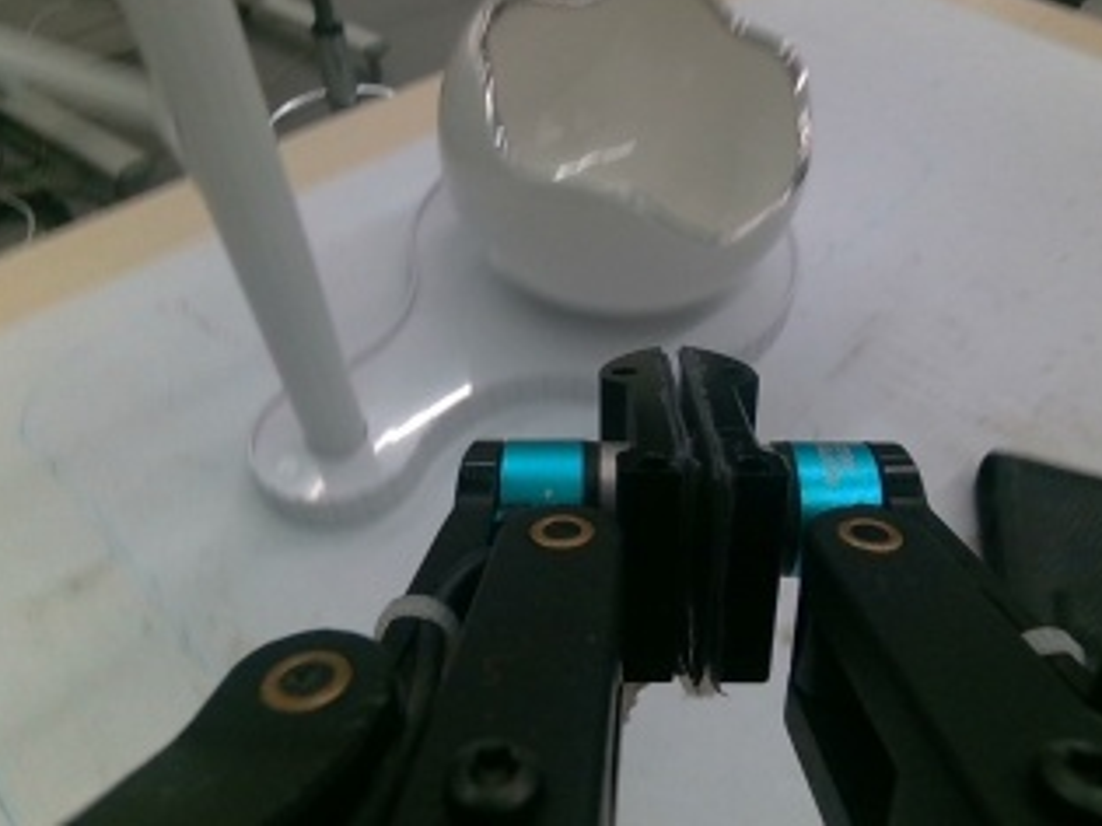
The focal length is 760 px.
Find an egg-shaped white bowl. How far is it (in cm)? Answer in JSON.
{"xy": [627, 117], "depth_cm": 30.8}
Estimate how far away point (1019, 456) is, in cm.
26.1
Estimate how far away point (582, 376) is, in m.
0.283
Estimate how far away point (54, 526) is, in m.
0.244
